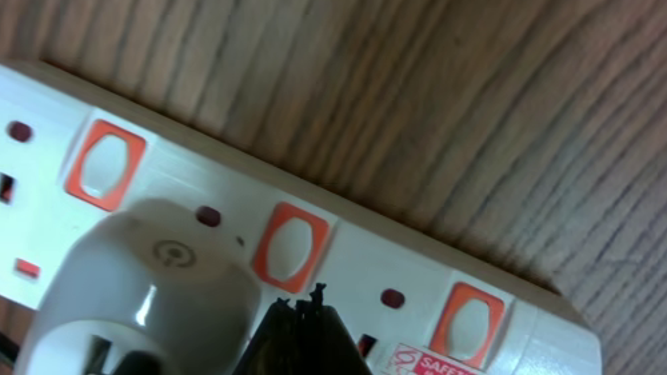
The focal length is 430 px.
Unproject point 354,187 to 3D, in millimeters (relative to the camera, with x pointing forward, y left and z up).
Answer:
(137, -6, 0)

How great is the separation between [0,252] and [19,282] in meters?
0.01

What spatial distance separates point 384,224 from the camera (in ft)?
0.42

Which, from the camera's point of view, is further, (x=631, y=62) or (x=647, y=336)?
(x=647, y=336)

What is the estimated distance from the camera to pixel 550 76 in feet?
0.41

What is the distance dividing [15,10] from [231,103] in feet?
0.23

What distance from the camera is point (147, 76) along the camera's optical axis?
12.7 cm

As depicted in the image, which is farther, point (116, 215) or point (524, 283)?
point (524, 283)

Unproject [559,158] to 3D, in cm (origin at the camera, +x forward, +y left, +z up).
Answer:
(13.2, -6.7, 0.9)

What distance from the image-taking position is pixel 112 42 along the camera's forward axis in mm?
124

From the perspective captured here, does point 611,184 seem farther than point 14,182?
Yes

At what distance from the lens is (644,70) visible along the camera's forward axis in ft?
0.41

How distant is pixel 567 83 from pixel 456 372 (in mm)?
88

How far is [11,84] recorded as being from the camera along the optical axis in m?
0.11

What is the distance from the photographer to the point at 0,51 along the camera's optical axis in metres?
0.13

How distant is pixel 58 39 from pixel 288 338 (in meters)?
0.12

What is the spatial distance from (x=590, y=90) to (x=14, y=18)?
0.17 m

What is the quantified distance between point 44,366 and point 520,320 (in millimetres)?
119

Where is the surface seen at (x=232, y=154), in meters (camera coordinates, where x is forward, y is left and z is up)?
(0.126, 0.030, 0.010)

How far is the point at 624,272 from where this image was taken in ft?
0.47

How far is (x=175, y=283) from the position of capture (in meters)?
0.09
